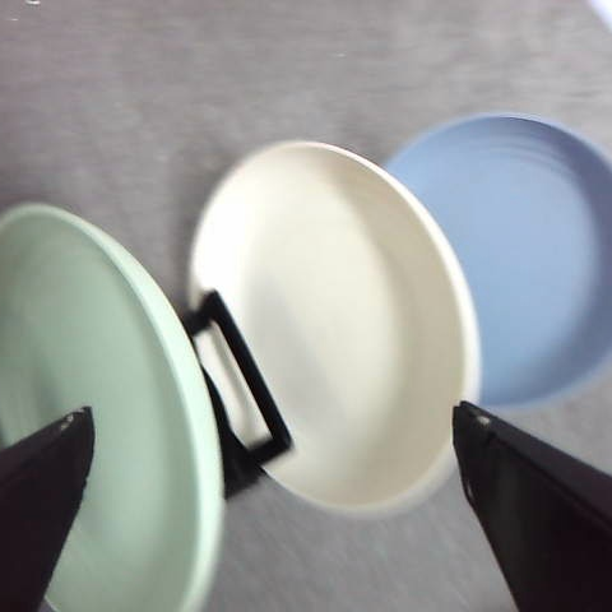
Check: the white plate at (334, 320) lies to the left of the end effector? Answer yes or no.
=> No
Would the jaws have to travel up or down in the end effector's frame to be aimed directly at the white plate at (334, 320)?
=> down
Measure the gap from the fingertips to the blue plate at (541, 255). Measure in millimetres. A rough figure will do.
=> 328
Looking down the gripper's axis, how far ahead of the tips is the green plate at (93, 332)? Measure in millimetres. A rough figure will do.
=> 141
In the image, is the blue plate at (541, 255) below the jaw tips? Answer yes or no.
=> No
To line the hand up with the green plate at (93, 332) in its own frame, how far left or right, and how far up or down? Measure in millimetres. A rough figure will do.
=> left by 84; down by 34
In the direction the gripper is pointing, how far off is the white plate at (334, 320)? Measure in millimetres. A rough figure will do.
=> 204
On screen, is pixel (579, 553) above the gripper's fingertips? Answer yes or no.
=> No
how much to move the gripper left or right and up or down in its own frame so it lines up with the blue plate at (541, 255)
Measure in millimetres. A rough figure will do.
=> right by 178; down by 34
